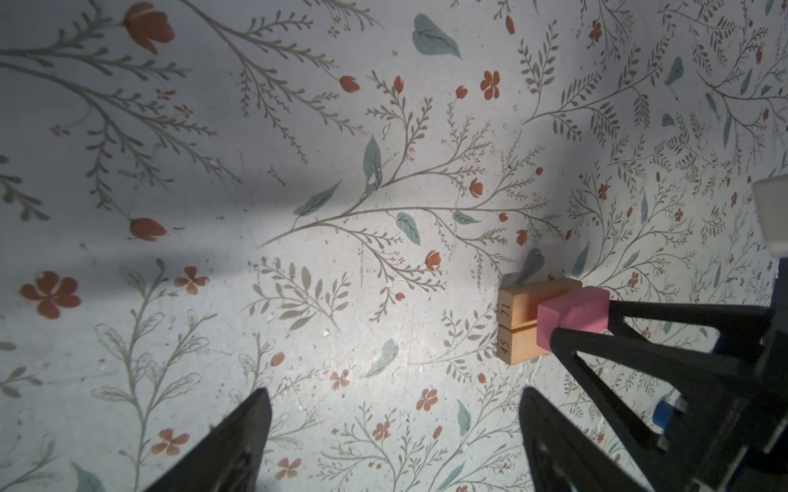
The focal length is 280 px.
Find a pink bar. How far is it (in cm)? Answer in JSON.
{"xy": [578, 310], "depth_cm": 18.3}
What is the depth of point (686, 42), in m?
0.254
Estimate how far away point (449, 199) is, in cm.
17.7
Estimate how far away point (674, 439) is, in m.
0.122
